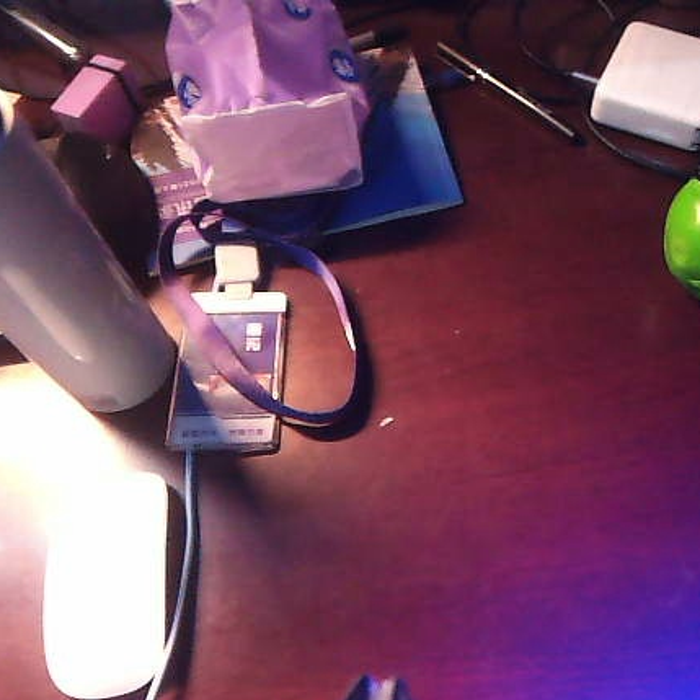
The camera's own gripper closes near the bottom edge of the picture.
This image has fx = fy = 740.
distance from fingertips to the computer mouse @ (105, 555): 0.328 m.
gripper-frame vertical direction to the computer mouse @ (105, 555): Down.
